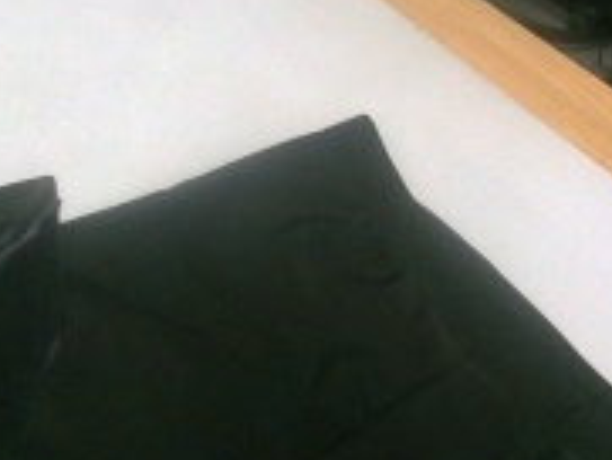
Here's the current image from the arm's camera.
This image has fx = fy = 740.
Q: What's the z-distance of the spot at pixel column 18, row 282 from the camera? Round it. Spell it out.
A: Eight centimetres.
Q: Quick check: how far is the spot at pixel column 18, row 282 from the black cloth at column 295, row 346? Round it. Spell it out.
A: Twenty-three centimetres.
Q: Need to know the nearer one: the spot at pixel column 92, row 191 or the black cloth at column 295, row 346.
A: The black cloth at column 295, row 346.
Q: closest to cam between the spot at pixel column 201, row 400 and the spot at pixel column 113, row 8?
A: The spot at pixel column 201, row 400.
